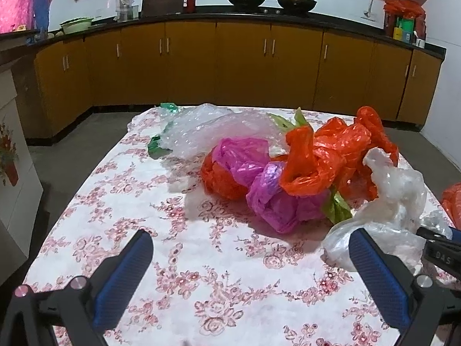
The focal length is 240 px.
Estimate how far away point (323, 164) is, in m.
0.215
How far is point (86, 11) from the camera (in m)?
1.649
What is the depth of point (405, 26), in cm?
158.5
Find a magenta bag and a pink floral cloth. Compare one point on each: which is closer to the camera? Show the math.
Magenta bag: at (244, 157), depth ≈ 24.3 cm
Pink floral cloth: at (237, 321), depth ≈ 16.3 cm
Depths: 16.3 < 24.3
Closer: pink floral cloth
